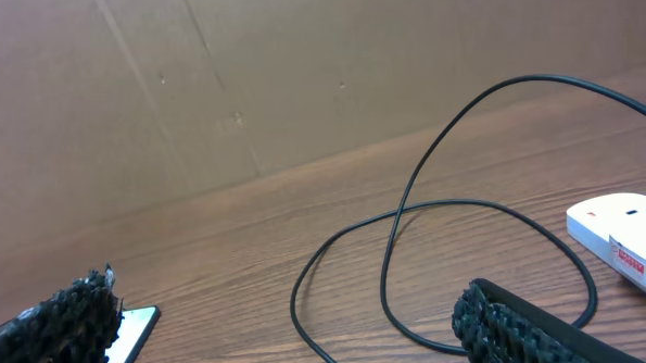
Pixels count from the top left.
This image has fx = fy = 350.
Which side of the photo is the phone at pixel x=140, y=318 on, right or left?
left

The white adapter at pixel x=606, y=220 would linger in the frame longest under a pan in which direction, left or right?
right

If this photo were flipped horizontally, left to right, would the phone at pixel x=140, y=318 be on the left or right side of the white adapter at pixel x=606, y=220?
right

